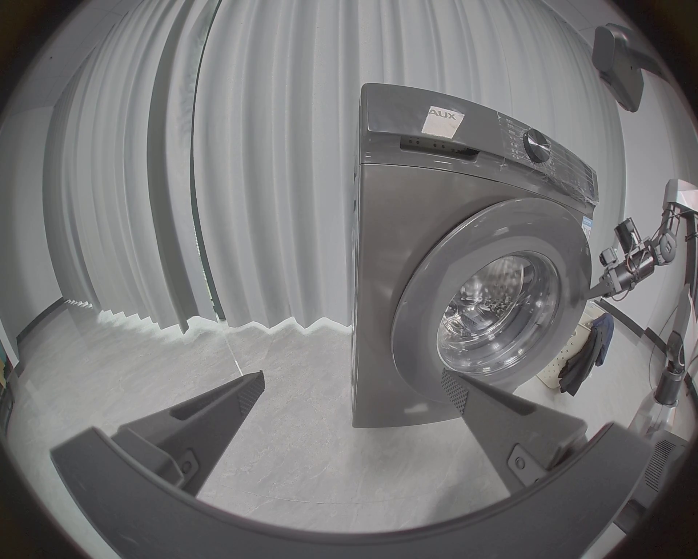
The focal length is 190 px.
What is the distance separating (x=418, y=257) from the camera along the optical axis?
28.1cm

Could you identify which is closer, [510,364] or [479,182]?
[479,182]

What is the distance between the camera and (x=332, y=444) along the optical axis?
1.543ft

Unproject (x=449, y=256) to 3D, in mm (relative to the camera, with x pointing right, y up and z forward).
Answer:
(142, 32, 245)

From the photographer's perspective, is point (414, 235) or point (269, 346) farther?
point (269, 346)

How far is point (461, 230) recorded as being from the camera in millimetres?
228

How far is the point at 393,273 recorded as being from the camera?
0.961ft

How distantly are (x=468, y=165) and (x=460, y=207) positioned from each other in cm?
6.3

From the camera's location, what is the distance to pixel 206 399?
5.8 cm

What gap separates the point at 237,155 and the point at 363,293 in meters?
0.776

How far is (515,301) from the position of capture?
387 mm

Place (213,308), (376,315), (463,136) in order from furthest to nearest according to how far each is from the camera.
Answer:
(213,308) → (376,315) → (463,136)

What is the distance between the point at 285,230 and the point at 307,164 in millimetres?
292

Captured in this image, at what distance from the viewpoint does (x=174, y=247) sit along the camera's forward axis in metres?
0.712

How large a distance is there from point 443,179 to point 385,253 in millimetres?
138

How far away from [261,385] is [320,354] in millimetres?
793

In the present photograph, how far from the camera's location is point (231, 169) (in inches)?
25.38

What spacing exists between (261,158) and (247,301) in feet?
2.277

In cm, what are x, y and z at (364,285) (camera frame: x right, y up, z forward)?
(2.6, -1.1, 30.4)

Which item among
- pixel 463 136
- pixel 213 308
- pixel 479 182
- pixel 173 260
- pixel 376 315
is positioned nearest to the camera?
pixel 463 136

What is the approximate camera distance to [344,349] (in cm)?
86.6

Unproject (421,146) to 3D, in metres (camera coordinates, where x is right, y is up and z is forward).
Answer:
(0.100, 0.179, 0.214)

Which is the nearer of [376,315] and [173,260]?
[376,315]
